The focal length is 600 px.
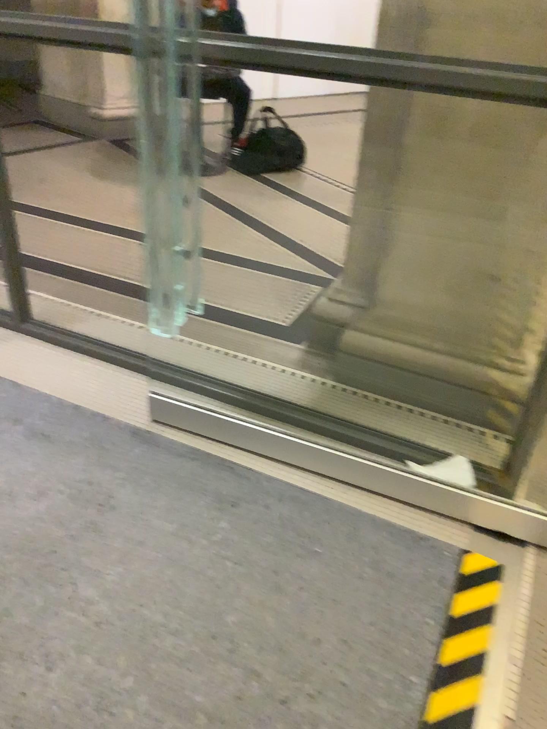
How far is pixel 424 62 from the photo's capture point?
1.45 metres

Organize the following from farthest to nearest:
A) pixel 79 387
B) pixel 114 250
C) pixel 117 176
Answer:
1. pixel 117 176
2. pixel 114 250
3. pixel 79 387

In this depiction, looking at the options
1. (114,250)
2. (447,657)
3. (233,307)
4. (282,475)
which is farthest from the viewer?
(114,250)

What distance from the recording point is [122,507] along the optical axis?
1.74m

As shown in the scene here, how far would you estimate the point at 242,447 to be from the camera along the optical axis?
1.94 m

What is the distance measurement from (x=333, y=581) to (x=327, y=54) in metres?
1.34

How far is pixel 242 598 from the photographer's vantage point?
1.51m

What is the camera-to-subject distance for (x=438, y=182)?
76.1 inches

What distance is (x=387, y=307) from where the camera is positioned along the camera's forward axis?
2.23 m

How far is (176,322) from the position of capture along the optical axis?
2.01 meters

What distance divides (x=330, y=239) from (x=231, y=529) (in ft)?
7.58

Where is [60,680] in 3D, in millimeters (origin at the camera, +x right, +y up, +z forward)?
(-461, -703, 1311)

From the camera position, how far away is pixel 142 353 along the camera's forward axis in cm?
241

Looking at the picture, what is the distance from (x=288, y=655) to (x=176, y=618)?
279 mm

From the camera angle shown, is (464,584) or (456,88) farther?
(464,584)

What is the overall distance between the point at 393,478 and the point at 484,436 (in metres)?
0.53

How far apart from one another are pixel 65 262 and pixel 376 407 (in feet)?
6.11

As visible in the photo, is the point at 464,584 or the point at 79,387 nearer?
the point at 464,584

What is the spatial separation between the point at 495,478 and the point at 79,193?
3.30m

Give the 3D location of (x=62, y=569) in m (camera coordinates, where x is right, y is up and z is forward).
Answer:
(-0.54, -0.55, 1.55)

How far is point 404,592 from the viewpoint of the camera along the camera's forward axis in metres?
1.55

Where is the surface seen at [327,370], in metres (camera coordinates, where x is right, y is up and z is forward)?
(0.22, -0.05, 2.40)

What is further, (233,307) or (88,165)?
(88,165)
